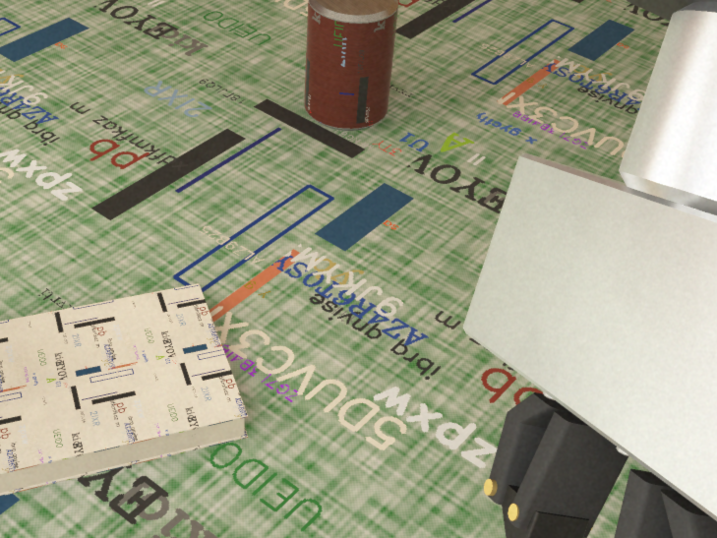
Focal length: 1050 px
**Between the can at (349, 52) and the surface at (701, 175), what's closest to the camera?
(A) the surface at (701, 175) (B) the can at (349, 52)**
A

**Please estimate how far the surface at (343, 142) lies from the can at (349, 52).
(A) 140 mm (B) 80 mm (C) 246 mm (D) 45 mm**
B

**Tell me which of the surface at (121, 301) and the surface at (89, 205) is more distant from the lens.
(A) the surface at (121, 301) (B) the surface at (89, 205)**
B

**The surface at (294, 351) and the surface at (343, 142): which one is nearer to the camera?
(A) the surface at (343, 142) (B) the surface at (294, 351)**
B

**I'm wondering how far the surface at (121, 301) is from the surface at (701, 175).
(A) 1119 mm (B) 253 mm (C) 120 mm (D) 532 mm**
D

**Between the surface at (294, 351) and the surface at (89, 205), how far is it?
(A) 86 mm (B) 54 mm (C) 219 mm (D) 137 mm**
C

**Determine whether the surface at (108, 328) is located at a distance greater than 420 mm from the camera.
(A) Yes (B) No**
A

